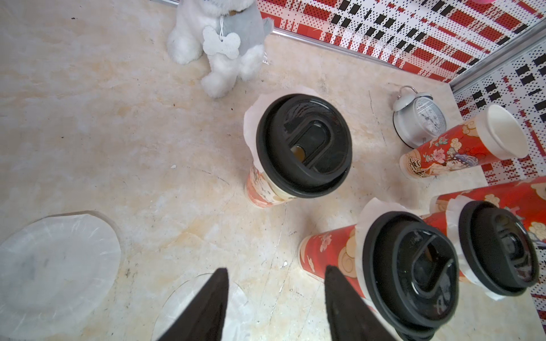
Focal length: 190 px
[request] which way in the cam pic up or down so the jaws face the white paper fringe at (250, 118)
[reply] Up.
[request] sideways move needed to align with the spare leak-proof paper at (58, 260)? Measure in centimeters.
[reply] Left: 25.1 cm.
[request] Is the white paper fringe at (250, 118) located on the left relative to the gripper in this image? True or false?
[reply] True.
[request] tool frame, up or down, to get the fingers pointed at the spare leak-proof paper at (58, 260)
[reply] Down.
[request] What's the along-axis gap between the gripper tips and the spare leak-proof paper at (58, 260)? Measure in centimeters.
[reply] 9.1 cm.
